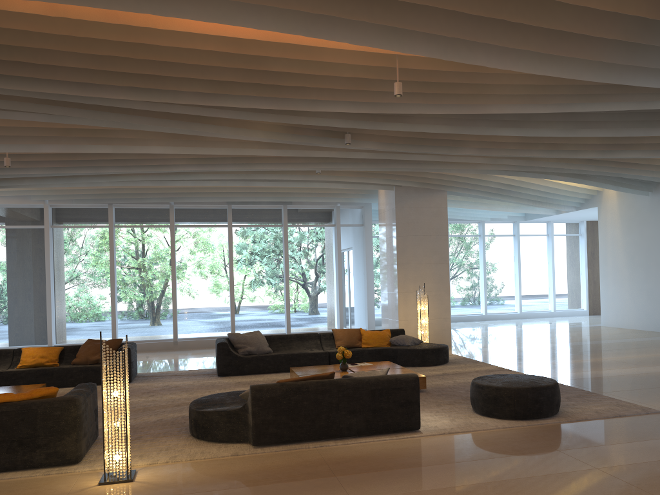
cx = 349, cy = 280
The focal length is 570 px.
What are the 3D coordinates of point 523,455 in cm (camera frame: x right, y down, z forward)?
(149, 150, 490)

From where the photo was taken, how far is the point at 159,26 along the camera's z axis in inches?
208

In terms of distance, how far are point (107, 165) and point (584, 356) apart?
916cm

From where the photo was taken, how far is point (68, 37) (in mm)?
5316

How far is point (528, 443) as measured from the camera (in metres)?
5.23

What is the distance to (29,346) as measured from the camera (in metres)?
13.1

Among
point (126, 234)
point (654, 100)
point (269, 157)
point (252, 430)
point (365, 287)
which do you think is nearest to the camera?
point (252, 430)

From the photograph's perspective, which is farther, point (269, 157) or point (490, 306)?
point (490, 306)

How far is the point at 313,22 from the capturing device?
459 centimetres

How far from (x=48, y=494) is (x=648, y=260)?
1480 centimetres

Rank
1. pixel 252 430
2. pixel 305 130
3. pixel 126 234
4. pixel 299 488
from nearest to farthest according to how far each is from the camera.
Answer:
pixel 299 488 < pixel 252 430 < pixel 305 130 < pixel 126 234

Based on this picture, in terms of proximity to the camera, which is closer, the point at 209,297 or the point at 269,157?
the point at 269,157

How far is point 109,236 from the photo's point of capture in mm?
13444

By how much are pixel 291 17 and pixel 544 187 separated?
39.3 ft

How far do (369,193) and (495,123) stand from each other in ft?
21.3

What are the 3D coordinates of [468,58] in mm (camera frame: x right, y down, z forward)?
(1094, -2036, 5252)

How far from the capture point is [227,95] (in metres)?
6.31

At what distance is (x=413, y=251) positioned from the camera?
41.8ft

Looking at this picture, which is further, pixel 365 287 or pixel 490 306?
pixel 490 306

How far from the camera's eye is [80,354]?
932cm

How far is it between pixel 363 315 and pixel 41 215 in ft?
26.7

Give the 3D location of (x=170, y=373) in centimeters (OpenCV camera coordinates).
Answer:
(-312, 162, 996)

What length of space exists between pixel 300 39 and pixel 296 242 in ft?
30.2
